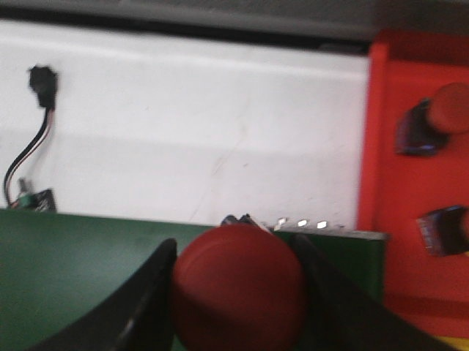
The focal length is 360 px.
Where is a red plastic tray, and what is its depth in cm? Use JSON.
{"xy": [403, 186], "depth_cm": 31.7}
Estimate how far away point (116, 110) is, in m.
0.343
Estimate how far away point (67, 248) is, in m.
0.247
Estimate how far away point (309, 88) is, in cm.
34.4
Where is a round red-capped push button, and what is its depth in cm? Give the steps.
Pixel: (448, 111)
Endpoints: (448, 84), (448, 133)
Span in pixels = 133 − 84 = 49 px
Real span ≈ 3.5 cm
Distance = focal length × real span ÷ span in pixels = 360 × 3.5 ÷ 49 = 25.7 cm
